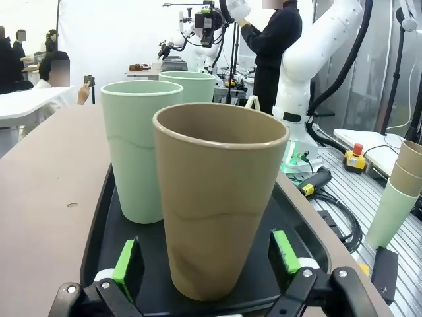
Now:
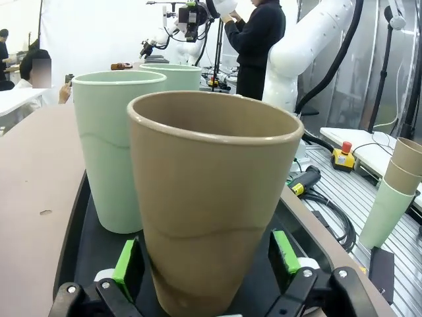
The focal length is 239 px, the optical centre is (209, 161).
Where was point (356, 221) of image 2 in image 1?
[363, 221]
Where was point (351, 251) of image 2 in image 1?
[356, 250]
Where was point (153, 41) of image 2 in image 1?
[170, 42]
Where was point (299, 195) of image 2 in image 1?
[309, 195]
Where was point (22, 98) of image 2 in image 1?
[42, 99]
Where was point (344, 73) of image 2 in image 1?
[360, 74]
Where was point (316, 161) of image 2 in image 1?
[328, 162]
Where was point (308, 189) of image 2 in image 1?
[319, 189]
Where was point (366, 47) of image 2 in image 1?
[382, 47]
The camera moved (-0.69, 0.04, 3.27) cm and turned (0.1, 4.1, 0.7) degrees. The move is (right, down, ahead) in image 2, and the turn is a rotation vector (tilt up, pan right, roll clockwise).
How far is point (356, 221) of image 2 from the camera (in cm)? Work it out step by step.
Match in image 1: (363, 221)
Lens distortion: too large to triangulate
Depth ~ 52.5 cm
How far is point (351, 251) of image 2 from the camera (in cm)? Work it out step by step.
Match in image 1: (356, 250)
Lens distortion: too large to triangulate
Depth ~ 42.8 cm
